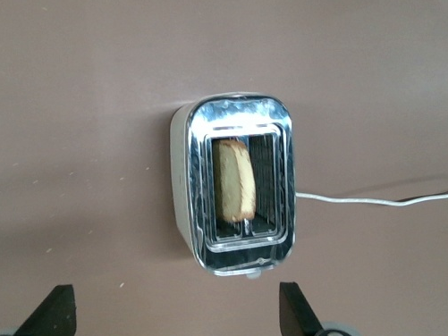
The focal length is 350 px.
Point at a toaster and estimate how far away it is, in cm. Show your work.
Location: (191, 185)
Opposite edges: (229, 94), (236, 273)
Apparent size = √((236 - 229)² + (273 - 94)²) = 179 px
Physical size ≈ 24.7 cm
Distance = focal length × physical size / apparent size = 350 × 24.7 / 179 = 48.3 cm
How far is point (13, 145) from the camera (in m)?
0.565
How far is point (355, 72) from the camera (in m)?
0.687
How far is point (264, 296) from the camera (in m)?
0.691
